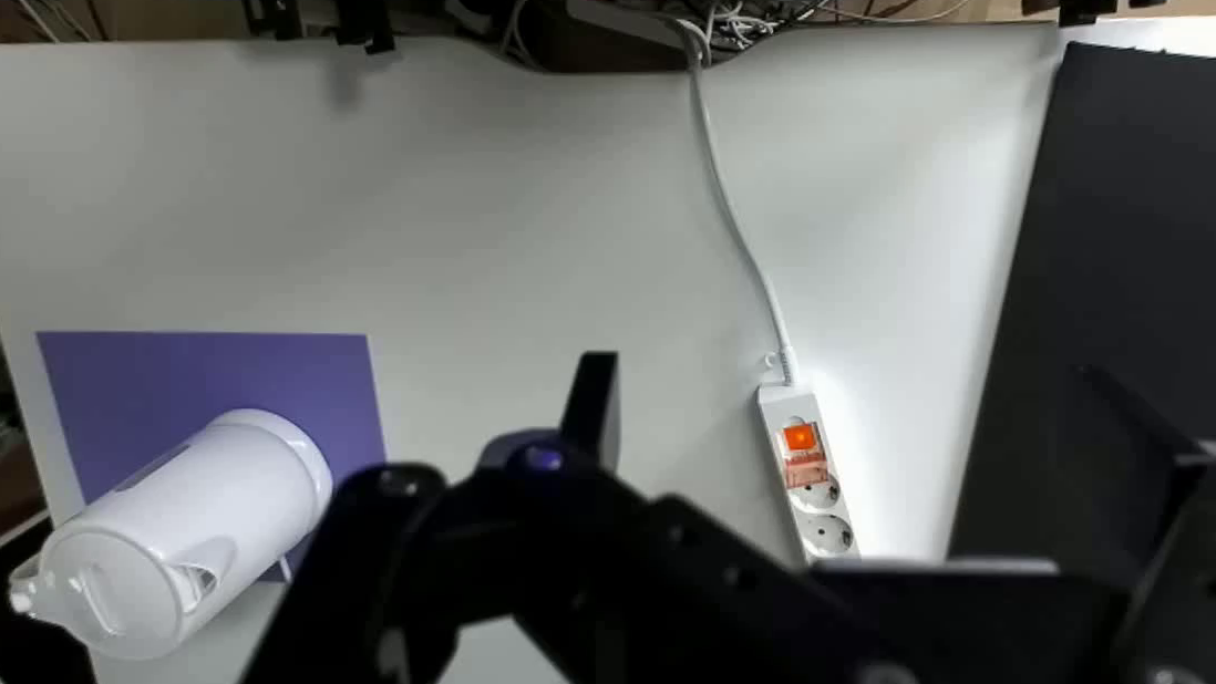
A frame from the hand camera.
The kettle near (150,560) is how far from the camera?
a) 113.7 centimeters
b) 225.7 centimeters
c) 57.3 centimeters
d) 28.9 centimeters
c) 57.3 centimeters
Teleop here, how wide is the kettle near (150,560) so I can set the jaws?
a) 47.1 centimeters
b) 30.1 centimeters
c) 12.3 centimeters
d) 19.3 centimeters
c) 12.3 centimeters
